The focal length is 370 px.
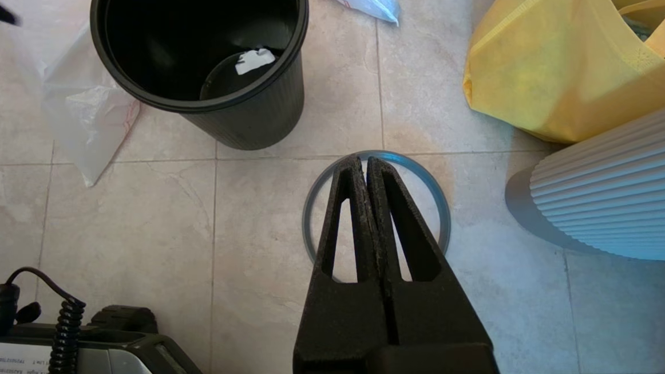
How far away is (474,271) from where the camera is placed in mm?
631

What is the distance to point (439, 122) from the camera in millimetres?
666

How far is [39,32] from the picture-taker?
720mm

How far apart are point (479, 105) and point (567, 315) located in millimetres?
395

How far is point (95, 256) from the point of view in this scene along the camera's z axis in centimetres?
64.2

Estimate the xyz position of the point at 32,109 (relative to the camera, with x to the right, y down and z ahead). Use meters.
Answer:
(-0.574, -0.148, 0.686)

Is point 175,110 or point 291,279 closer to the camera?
point 175,110

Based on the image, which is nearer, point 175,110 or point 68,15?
point 175,110

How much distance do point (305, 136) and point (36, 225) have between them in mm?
514

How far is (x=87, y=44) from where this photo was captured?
706 millimetres

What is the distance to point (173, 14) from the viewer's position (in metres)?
0.541

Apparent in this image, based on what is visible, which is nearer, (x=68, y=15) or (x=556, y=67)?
(x=556, y=67)

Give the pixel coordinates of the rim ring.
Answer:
(438, 204)

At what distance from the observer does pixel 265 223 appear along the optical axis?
25.56 inches

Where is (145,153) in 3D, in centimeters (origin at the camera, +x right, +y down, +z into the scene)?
(-34.9, -6.3, 67.3)

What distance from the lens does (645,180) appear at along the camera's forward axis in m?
0.345

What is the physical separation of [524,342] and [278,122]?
0.553 metres

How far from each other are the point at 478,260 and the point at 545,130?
0.243 m
